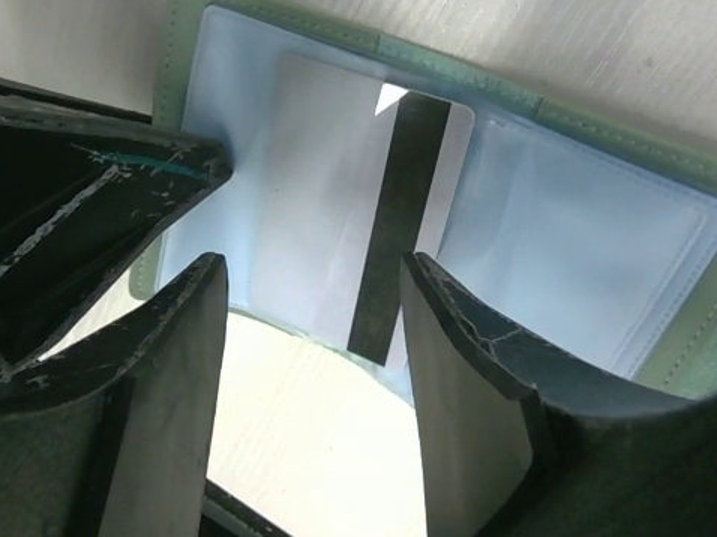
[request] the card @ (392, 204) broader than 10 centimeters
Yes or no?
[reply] No.
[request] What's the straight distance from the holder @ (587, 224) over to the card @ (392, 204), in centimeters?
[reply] 5.1 centimeters.
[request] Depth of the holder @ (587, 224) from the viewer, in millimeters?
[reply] 167 millimeters.
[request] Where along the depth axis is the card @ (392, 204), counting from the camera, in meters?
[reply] 0.183 meters.
